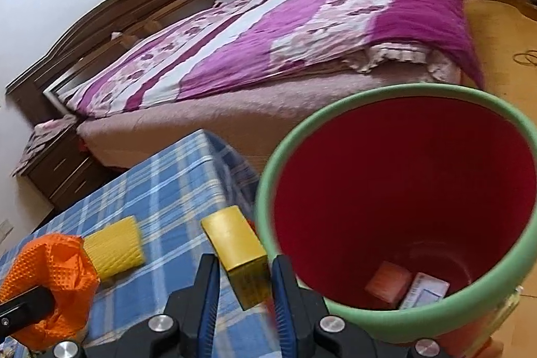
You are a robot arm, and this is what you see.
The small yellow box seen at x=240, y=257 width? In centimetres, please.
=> Roughly 1.6 cm.
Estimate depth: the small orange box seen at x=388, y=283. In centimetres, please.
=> It's about 35.9 cm away.
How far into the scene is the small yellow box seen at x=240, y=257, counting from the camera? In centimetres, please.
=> 11.1 cm or so.
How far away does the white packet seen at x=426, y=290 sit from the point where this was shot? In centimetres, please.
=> Maybe 33.9 cm.
